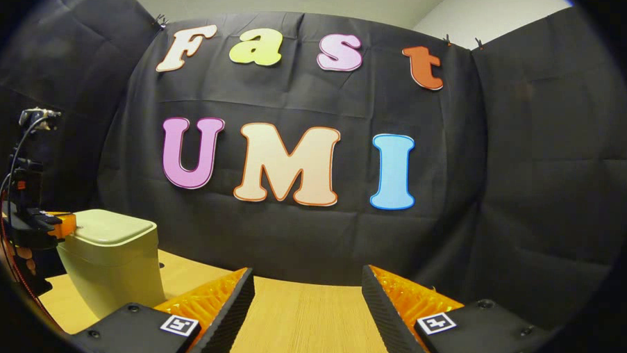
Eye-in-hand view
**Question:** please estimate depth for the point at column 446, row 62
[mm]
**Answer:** Roughly 849 millimetres.

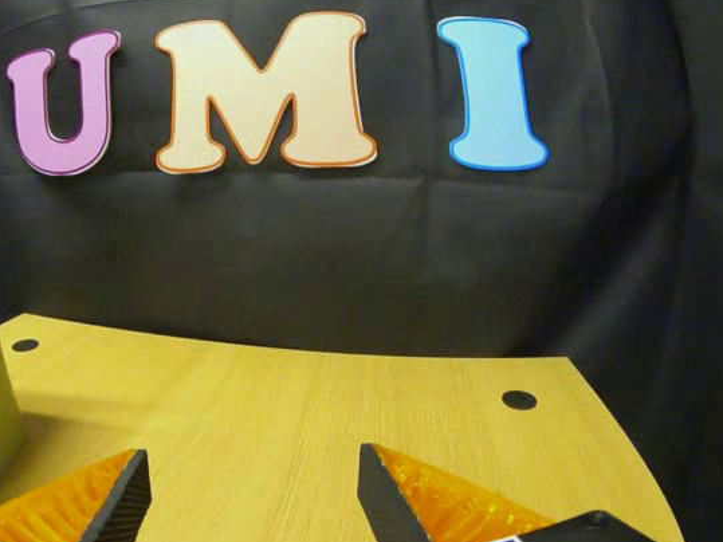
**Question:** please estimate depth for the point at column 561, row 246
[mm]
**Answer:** Roughly 679 millimetres.

